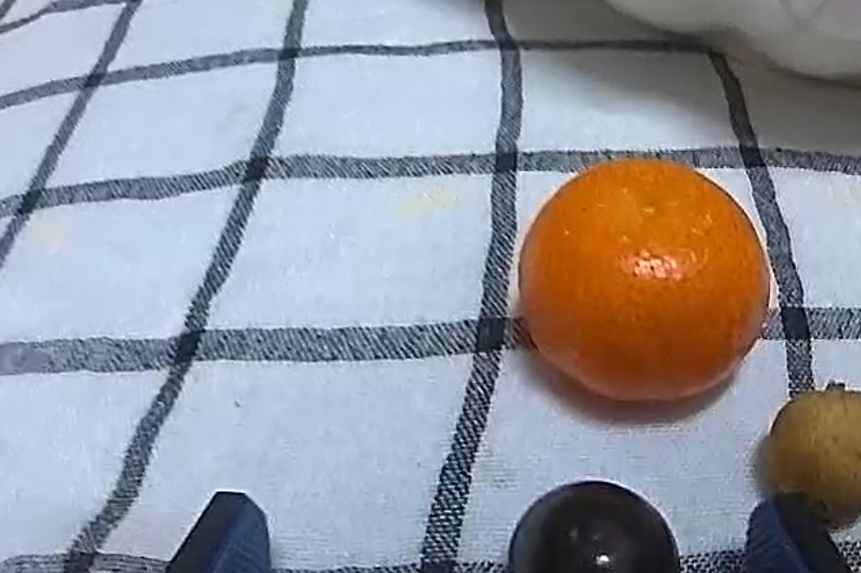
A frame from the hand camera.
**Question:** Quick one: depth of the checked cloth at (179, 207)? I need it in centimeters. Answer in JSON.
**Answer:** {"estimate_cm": 19}

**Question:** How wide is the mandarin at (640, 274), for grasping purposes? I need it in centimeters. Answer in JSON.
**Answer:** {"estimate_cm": 4}

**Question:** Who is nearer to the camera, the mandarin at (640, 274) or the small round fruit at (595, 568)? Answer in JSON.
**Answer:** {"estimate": "small round fruit"}

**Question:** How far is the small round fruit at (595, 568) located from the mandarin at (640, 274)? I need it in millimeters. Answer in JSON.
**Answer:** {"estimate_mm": 48}

